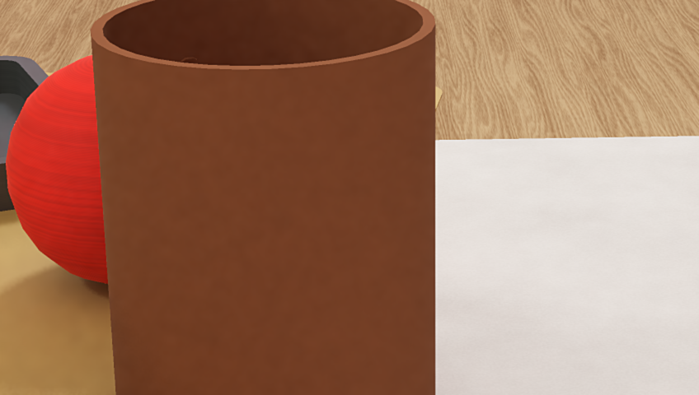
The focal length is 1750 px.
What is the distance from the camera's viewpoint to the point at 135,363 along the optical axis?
439 mm

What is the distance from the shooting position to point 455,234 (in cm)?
60.9

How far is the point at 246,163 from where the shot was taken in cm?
40.4

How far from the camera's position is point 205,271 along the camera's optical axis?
1.364 feet

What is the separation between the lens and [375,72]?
0.407 m

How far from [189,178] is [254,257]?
2.4 centimetres

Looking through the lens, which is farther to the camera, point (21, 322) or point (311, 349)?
point (21, 322)

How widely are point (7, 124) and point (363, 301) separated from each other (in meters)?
0.338

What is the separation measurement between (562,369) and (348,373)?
3.95 inches

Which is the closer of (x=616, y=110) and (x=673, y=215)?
(x=673, y=215)

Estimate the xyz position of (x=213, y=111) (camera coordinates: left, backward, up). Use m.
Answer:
(0.031, -0.401, 0.020)

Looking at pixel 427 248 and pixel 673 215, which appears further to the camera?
pixel 673 215

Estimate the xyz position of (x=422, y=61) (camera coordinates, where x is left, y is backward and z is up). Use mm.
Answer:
(-18, -421, 33)

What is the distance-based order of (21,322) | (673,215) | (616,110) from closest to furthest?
(21,322)
(673,215)
(616,110)

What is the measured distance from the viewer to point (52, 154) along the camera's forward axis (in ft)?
1.740

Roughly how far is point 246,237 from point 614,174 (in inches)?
11.23

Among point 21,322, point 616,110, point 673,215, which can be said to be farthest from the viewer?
point 616,110

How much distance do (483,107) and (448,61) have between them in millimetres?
369

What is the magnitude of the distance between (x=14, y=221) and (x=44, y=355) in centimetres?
11.8

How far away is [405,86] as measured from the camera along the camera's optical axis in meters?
0.416

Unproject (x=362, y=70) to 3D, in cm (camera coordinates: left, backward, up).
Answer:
(-0.3, -40.4, 2.9)

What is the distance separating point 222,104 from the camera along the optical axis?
400mm

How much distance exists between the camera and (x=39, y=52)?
415.3 cm
